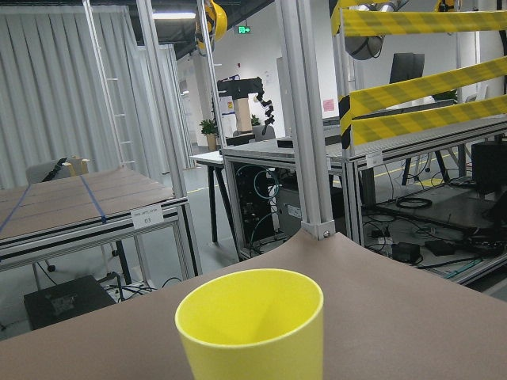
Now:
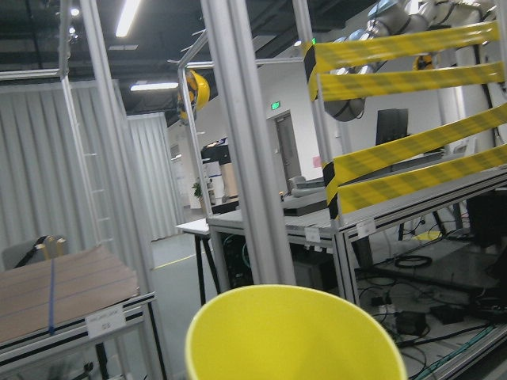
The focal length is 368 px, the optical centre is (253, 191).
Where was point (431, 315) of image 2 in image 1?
[425, 248]
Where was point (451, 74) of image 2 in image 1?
[471, 18]
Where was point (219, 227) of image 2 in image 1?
[233, 157]
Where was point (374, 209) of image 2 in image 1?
[383, 143]
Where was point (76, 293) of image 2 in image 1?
[115, 197]
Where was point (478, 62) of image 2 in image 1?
[499, 7]
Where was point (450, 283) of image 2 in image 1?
[444, 223]
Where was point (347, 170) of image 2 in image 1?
[361, 105]
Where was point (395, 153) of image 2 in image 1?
[408, 93]
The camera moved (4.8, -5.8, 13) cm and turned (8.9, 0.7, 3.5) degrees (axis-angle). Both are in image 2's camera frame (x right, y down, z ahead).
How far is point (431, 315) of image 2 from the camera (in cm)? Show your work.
Match in image 1: (425, 248)
Lens distortion: small
With the camera's turn undone = (425, 248) rotated by (-8.9, -0.7, -3.5) degrees = (430, 297)
Disparity in y = 297 − 315 = -18 px
Pixels from centre = 297 − 191 = 106 px
Depth = (focal length × move down − pixels from centre × move ahead) / disparity = (368 × (-5.8) − 106 × 13) / (-18) = (-2134.4 − 1378) / (-18) = -3512.4 / (-18) = 195.1 cm
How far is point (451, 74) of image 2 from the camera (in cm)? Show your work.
Match in image 1: (471, 18)
Lens distortion: small
With the camera's turn undone = (471, 18) rotated by (-8.9, -0.7, -3.5) degrees = (444, 73)
Disparity in x = 444 − 451 = -7 px, too small to triangulate
Estimated depth ≈ 153.5 cm
